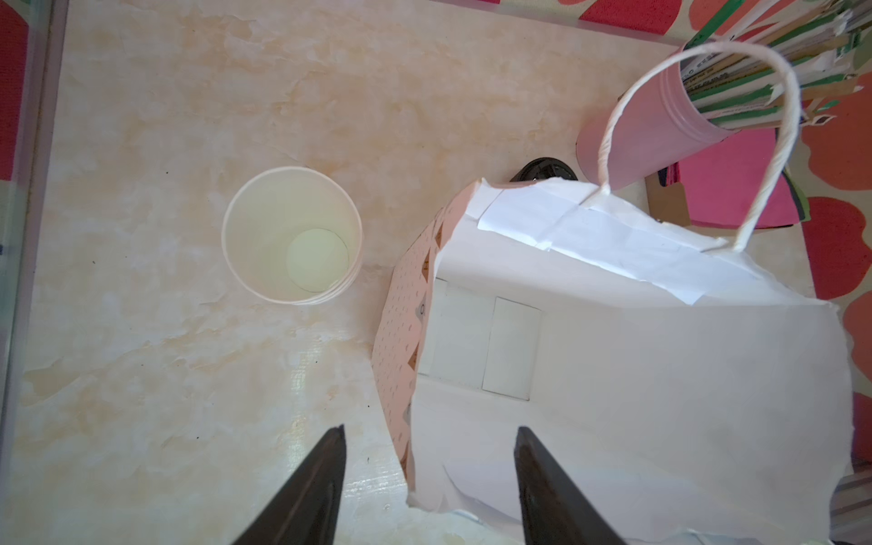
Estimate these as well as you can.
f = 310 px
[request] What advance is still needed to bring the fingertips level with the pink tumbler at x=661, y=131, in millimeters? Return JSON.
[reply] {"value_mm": 309}
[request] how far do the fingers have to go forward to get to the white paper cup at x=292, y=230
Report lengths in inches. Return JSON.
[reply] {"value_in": 8.2}
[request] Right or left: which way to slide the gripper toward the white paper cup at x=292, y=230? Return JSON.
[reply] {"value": "left"}
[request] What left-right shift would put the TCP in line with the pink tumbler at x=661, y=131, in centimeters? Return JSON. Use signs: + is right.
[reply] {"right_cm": 26.1}
